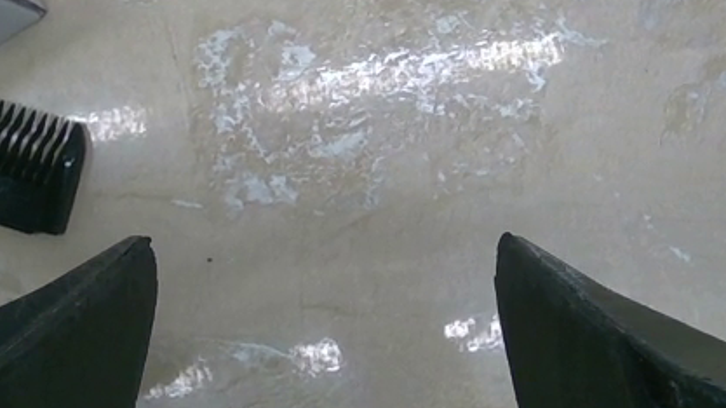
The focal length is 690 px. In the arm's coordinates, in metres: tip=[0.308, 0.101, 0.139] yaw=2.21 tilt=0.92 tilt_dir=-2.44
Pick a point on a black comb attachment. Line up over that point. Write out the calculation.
Black comb attachment: at (21, 154)
Going straight down, the gripper lands at: (352, 227)
Gap right in the picture ~ -0.132 m
Gap up in the picture ~ 0.029 m
Picture right, in the arm's axes = (cos(yaw), sin(yaw)) = (cos(2.21), sin(2.21)) = (-0.597, 0.803)
Picture up, in the arm's axes = (-sin(yaw), cos(yaw)) = (-0.803, -0.597)
Move = gap right * picture right + gap up * picture up = -0.132 * (-0.597, 0.803) + 0.029 * (-0.803, -0.597) = (0.056, -0.123) m
New position = tip + move = (0.308, 0.101) + (0.056, -0.123) = (0.364, -0.022) m
Distance to move = sqrt(0.056**2 + (-0.123)**2) = 0.135 m
Already lined up (within 0.02 m)? 0.135 >= 0.02, so no
